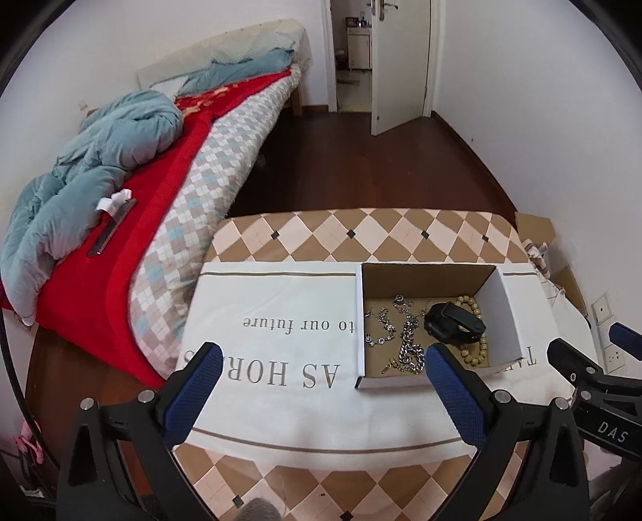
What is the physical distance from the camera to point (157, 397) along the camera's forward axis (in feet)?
0.205

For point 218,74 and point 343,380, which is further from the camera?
point 218,74

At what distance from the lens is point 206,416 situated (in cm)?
23.5

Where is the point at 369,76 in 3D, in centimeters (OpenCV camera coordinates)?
(75.8, -319.5, 302.7)

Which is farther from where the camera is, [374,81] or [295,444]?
[374,81]

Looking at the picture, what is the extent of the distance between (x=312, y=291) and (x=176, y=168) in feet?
1.510

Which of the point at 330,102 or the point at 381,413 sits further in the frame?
the point at 330,102

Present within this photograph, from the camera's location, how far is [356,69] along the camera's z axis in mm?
3357

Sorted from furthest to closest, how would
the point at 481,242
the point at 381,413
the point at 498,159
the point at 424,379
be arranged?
the point at 498,159
the point at 481,242
the point at 381,413
the point at 424,379

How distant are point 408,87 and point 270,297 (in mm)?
1962

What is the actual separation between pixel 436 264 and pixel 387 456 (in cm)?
22.1

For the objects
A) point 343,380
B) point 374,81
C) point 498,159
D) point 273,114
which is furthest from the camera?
point 374,81

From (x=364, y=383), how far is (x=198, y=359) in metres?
0.176

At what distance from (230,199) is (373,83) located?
135.6cm

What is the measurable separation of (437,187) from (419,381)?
3.975 ft

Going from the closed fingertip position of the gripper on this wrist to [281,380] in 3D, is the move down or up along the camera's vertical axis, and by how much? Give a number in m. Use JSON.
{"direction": "down", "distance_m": 0.090}

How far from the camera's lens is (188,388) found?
7.3 cm

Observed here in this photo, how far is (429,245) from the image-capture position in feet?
1.185

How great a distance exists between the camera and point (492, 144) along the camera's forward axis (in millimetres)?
1048

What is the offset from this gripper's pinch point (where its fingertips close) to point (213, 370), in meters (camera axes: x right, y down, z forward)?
(-0.049, 0.009, -0.034)

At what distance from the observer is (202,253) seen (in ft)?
1.400

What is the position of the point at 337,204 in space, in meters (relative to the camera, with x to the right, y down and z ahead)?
(0.066, -0.311, 1.105)

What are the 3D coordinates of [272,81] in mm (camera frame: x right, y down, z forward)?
(-284, -1064, 1050)

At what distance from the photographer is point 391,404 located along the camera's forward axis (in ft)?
0.779

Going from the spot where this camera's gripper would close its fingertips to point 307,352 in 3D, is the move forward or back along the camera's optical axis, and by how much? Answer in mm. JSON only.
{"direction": "forward", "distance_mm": 151}

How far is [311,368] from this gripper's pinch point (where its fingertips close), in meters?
0.159

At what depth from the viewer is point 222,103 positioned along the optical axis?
33.27 inches
